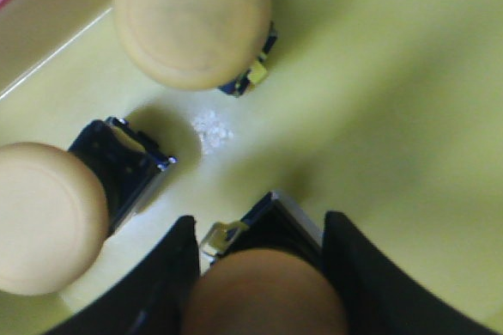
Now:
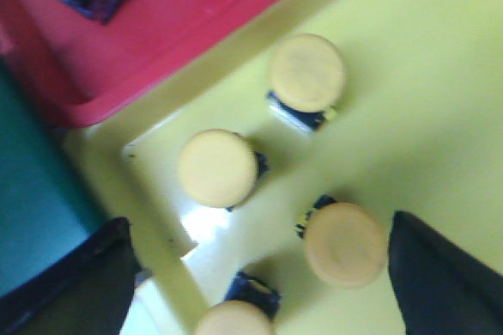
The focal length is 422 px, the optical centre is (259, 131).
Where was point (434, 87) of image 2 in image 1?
[430, 11]
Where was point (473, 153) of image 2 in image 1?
[485, 113]
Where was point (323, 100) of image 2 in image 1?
[221, 69]
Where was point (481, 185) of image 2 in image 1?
[495, 160]
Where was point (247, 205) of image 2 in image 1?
[151, 210]
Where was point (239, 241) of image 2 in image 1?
hidden
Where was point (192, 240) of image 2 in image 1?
hidden
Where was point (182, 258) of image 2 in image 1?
[62, 291]
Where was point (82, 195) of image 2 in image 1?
out of view
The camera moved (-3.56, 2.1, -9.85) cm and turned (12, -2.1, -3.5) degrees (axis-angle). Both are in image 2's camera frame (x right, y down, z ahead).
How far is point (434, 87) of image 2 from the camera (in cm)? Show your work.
In image 1: (430, 11)
Lens distortion: small
With the camera's turn undone = (430, 11) rotated by (-12, 2.1, 3.5) degrees = (446, 112)
Disparity in y = 112 − 87 = 25 px
Pixels from centre = 112 − 131 = -19 px
Depth = (focal length × move down − pixels from centre × move ahead) / disparity = (422 × 2.1 − (-19) × (-9.85)) / 25 = (886.2 − 187.15) / 25 = 699.05 / 25 = 28.0 cm
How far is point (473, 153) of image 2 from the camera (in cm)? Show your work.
In image 1: (485, 113)
Lens distortion: small
With the camera's turn undone = (485, 113) rotated by (-12, 2.1, 3.5) degrees = (507, 218)
Disparity in y = 218 − 153 = 65 px
Pixels from centre = 218 − 131 = 87 px
Depth = (focal length × move down − pixels from centre × move ahead) / disparity = (422 × 2.1 − 87 × (-9.85)) / 65 = (886.2 − (-856.95)) / 65 = 1743.15 / 65 = 26.8 cm
